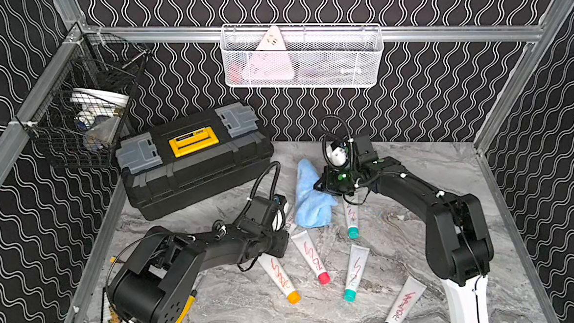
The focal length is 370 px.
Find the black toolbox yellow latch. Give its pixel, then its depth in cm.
(195, 160), 96.3 cm
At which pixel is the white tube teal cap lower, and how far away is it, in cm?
(357, 258), 95.3 cm
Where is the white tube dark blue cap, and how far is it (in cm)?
(414, 288), 91.2 cm
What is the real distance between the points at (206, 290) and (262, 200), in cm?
30.5
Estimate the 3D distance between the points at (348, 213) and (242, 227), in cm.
36.2
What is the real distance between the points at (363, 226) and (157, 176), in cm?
57.3
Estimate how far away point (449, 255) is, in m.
0.59
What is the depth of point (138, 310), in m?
0.49
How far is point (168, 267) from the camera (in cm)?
55.4
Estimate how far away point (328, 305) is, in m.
0.89
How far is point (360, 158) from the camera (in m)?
0.84
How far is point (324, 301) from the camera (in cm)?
89.5
